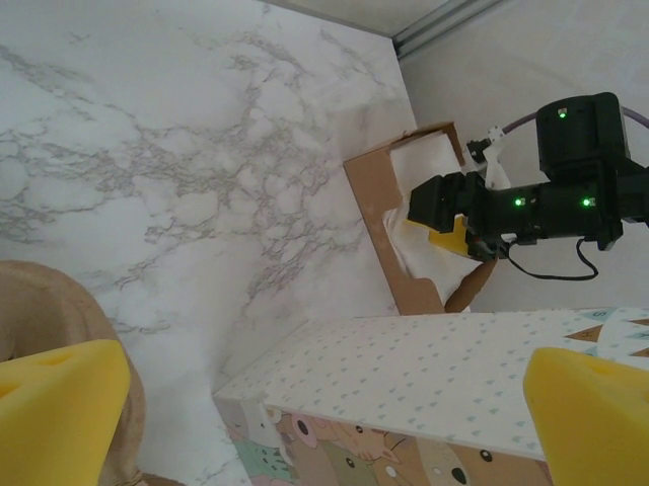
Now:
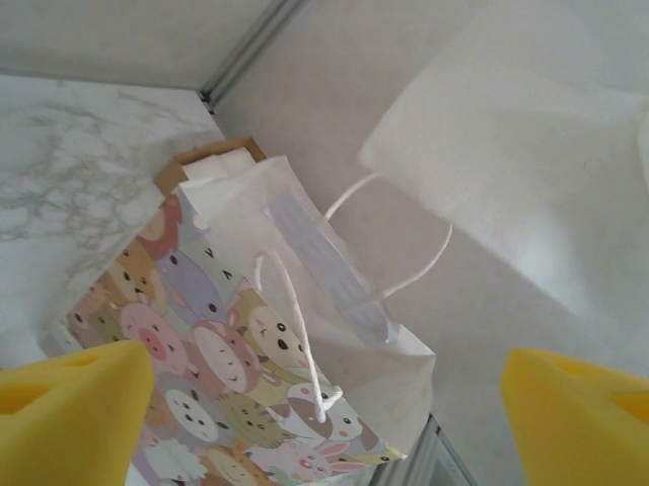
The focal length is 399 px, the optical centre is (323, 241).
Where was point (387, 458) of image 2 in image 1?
out of view
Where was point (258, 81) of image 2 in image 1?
[471, 45]
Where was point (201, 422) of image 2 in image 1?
out of view
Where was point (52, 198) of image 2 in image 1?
[243, 181]
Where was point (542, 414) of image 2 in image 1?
on the gripper
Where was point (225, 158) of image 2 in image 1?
[420, 145]
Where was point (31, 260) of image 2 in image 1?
[215, 271]
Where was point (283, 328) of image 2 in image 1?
out of view
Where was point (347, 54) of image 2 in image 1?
[627, 42]
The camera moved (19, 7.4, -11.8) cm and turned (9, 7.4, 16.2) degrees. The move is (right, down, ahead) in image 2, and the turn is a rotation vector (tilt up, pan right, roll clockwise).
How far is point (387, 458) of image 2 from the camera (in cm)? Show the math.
Same point in image 1: out of view, so can't triangulate
Estimated depth ≈ 23.6 cm
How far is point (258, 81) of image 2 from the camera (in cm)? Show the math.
Same point in image 1: (471, 45)
Lens distortion: small
Without the rotation = (471, 45) rotated by (-9, -7.4, -16.2) degrees = (362, 99)
Disparity in x = 362 - 258 = 104 px
Pixels from centre = 362 - 323 = 39 px
Depth = (focal length × move right - pixels from centre × move ahead) / disparity = (399 × 19 - 39 × (-11.8)) / 104 = (7581 - (-460.2)) / 104 = 8041.2 / 104 = 77.3 cm
